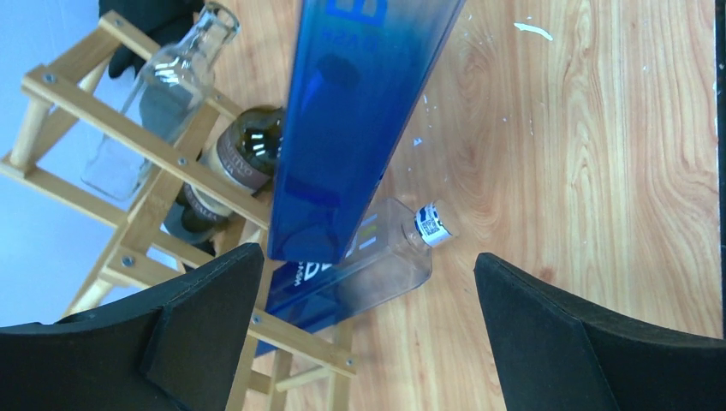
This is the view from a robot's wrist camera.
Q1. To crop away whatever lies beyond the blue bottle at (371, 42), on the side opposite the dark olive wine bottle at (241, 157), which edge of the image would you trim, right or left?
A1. right

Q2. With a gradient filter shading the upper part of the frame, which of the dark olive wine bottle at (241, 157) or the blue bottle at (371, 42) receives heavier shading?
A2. the blue bottle

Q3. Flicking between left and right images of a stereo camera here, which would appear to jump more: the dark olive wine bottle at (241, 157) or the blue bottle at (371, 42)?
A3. the blue bottle

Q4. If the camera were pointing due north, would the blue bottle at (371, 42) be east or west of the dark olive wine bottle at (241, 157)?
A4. east

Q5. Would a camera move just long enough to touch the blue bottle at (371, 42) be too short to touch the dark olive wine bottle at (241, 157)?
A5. yes

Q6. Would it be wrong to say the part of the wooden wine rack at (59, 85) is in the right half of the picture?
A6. yes

